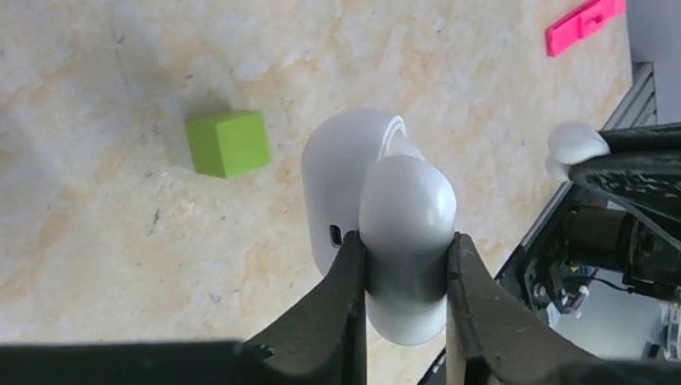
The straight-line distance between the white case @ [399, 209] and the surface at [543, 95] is 42.1 centimetres.
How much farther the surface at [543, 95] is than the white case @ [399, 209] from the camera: 37.0 centimetres.
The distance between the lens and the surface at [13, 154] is 21.6 centimetres.
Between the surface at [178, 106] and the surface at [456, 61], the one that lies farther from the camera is the surface at [456, 61].
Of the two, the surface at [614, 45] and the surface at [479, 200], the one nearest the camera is the surface at [479, 200].
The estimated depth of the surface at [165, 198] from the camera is 25.9 centimetres.
